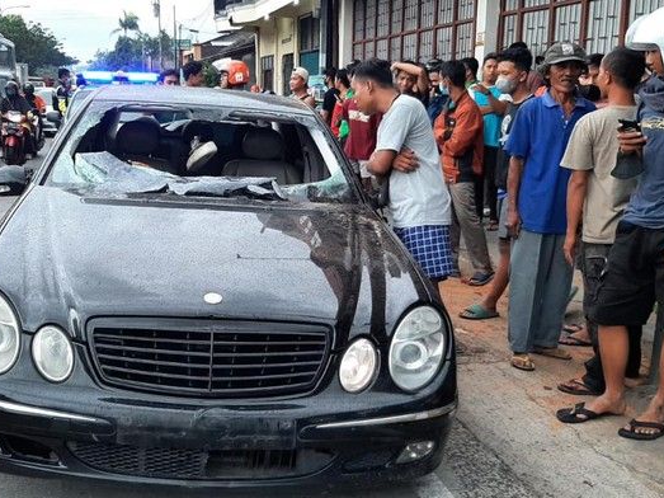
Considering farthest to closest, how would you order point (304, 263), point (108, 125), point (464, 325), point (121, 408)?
1. point (464, 325)
2. point (108, 125)
3. point (304, 263)
4. point (121, 408)

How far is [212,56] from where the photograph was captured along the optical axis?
5032 centimetres

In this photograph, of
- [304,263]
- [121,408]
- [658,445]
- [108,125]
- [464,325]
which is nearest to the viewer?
[121,408]

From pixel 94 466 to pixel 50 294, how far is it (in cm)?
59

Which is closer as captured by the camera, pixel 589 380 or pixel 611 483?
pixel 611 483

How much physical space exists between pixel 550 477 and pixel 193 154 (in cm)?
258

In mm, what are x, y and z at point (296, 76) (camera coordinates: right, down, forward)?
(-405, -1958, 9444)

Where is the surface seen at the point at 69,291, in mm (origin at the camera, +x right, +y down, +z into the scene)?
(-880, 142, 2776)

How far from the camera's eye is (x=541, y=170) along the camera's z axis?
15.3 feet

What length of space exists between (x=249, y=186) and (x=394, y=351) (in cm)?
148

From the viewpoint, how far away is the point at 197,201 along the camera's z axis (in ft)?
12.5

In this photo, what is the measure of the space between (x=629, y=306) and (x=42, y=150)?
18.4 meters

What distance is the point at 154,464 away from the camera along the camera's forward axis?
8.70ft

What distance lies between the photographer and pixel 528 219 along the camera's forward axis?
4.73 metres

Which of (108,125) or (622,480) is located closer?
(622,480)

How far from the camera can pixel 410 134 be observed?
460 centimetres

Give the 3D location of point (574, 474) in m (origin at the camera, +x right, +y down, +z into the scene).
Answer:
(1.03, 0.95, 3.52)

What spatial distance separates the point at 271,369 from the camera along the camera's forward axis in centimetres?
272

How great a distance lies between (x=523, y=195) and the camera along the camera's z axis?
477 centimetres

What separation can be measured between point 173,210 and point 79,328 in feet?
3.50

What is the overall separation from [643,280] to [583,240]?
1.88ft

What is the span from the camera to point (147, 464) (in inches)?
104

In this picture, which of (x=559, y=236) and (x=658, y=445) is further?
(x=559, y=236)
